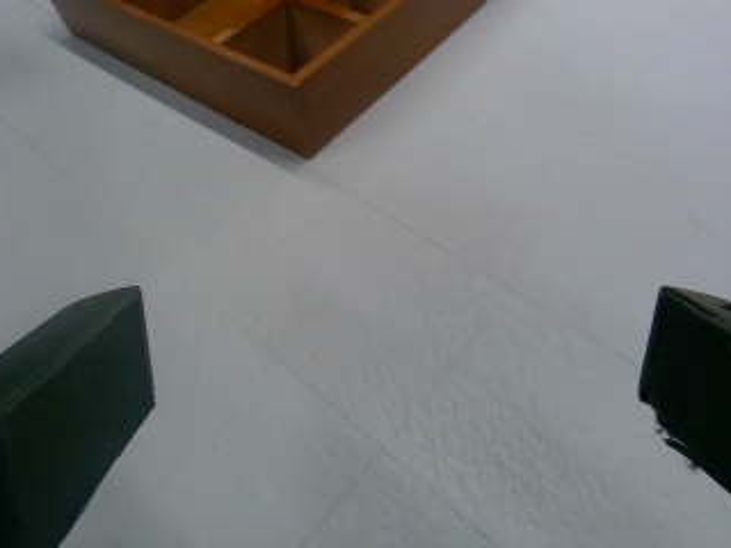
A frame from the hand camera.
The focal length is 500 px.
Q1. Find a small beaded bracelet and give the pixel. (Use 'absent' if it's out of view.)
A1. absent

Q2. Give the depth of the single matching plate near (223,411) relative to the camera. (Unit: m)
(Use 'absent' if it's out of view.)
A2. absent

